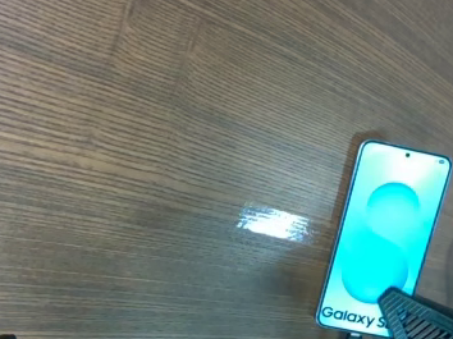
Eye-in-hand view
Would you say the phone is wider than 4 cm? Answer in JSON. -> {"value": true}
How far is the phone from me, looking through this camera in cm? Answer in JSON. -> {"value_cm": 30.9}
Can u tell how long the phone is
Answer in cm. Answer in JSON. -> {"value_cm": 14.7}
